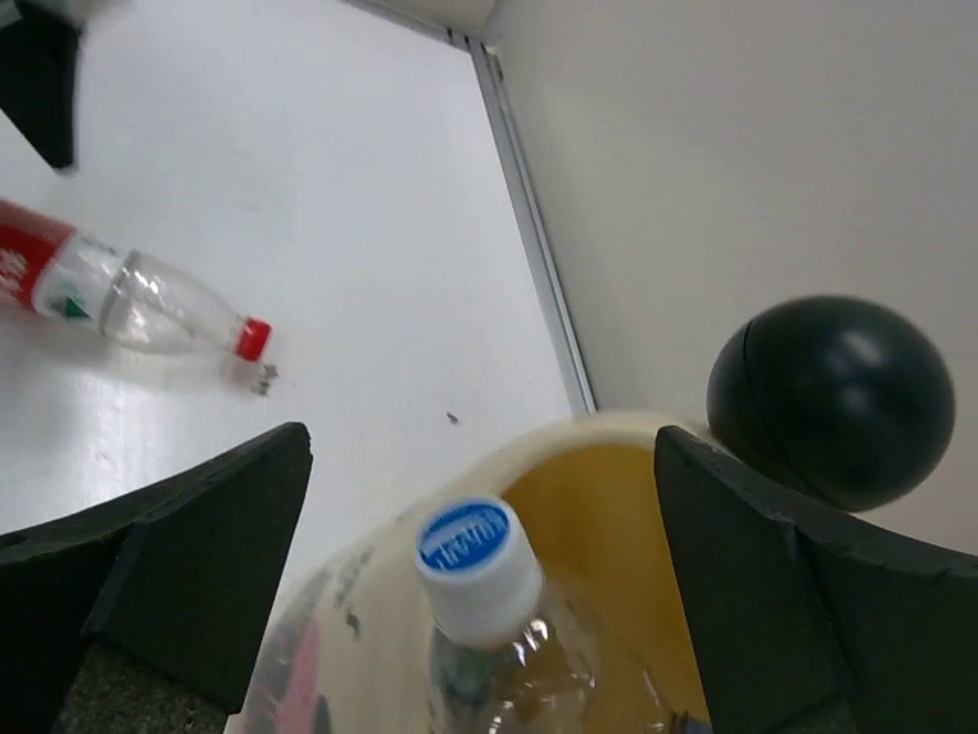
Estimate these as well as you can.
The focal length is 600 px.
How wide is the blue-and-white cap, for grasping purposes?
Probably around 3.0 centimetres.
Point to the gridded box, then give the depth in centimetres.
I can't find the gridded box in this picture.
